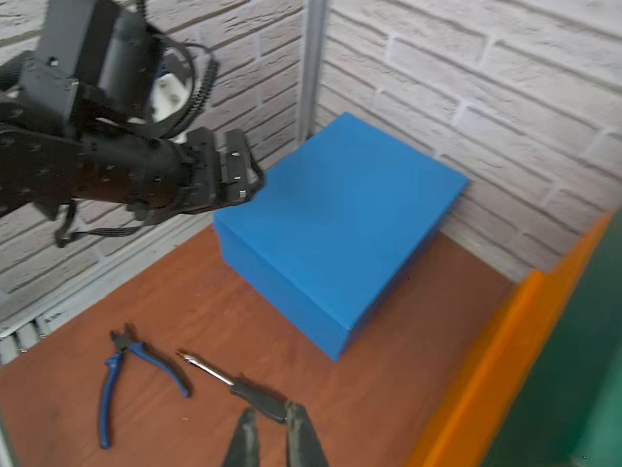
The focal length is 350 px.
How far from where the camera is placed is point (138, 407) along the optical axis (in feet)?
1.49

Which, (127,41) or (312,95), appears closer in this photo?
(127,41)

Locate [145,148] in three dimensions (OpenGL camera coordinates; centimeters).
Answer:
(-13.0, 6.1, -26.3)

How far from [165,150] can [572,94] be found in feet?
1.56

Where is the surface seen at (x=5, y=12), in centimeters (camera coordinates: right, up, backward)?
(-31.4, 21.1, -33.1)

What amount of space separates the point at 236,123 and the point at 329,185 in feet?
0.84

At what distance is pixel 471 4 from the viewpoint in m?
0.48

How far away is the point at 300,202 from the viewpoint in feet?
1.76

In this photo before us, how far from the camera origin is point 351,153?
2.044 ft

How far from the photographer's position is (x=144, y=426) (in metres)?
0.44

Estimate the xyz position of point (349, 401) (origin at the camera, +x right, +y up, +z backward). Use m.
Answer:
(0.050, -0.215, -0.492)

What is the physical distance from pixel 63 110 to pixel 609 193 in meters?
0.59

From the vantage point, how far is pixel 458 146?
58.2 centimetres

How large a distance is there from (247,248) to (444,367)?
0.33 meters

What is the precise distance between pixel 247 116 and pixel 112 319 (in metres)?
0.43

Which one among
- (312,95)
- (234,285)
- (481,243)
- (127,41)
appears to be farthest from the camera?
(312,95)

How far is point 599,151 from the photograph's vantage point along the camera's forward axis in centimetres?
46.4

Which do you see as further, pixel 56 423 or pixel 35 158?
pixel 56 423

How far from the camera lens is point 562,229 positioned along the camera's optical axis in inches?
21.17

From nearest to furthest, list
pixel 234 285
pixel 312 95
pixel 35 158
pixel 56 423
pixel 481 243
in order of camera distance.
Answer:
pixel 35 158
pixel 56 423
pixel 234 285
pixel 481 243
pixel 312 95

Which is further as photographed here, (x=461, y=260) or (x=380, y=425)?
(x=461, y=260)

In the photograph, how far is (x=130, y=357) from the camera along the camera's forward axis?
1.604ft

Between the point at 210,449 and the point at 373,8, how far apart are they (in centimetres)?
64.9
